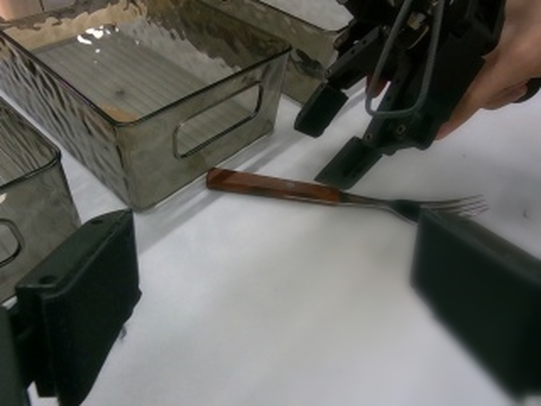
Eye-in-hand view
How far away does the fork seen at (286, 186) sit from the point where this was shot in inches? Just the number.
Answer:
10.7
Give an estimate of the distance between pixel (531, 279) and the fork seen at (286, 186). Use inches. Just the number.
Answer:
8.3
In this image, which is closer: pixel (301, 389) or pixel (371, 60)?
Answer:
pixel (301, 389)
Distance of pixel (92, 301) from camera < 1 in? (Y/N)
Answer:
N
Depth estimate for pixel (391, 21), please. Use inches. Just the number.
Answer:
8.5
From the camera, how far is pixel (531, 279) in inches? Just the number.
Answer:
2.6
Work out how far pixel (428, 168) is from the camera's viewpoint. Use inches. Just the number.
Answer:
12.8
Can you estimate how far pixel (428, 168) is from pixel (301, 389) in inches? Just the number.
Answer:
8.7
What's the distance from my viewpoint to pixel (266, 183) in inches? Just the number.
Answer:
10.7
